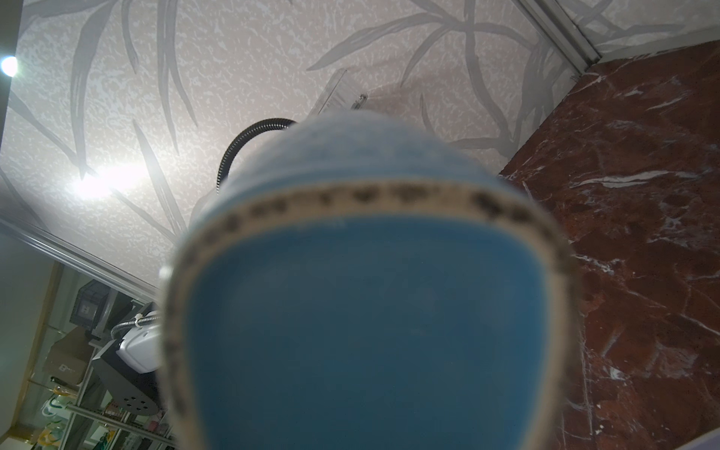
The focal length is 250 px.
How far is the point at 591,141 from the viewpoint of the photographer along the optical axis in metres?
0.394

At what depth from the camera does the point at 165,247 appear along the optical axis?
0.669m

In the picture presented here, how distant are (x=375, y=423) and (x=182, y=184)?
27.66 inches

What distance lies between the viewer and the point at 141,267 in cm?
68.9

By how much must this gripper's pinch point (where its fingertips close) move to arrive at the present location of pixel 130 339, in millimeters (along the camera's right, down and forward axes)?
(-273, 82, 221)

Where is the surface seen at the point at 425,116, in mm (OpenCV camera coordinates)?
(168, -231, 564)

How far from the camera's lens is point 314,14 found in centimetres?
49.5

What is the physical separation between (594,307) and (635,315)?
0.033 m

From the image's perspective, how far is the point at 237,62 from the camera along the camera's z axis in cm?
52.0

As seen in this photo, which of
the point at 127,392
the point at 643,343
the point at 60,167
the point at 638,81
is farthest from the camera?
the point at 60,167

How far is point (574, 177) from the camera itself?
1.267 feet

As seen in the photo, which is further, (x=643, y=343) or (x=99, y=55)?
(x=99, y=55)

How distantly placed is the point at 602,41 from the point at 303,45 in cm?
56.4

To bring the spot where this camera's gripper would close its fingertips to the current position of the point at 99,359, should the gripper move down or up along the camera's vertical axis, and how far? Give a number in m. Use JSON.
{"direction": "down", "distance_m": 0.097}

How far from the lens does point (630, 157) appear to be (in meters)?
0.331

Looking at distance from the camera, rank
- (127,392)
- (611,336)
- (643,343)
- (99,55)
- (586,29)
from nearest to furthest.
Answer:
(643,343), (611,336), (127,392), (586,29), (99,55)

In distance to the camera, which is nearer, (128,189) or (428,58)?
(428,58)

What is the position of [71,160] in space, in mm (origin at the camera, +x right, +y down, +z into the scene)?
(-640, -143, 580)

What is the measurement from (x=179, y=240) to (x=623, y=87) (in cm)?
93.3

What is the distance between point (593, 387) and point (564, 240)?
0.172m

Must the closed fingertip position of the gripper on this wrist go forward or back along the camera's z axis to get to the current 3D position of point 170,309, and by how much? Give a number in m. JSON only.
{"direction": "back", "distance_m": 0.048}

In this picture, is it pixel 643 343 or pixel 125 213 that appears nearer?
pixel 643 343

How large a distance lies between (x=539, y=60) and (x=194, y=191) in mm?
813

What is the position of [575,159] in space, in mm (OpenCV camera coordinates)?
(357, -100, 402)

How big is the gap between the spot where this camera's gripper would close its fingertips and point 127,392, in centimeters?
38.5

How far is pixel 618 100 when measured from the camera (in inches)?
15.35

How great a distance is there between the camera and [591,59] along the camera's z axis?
0.496m
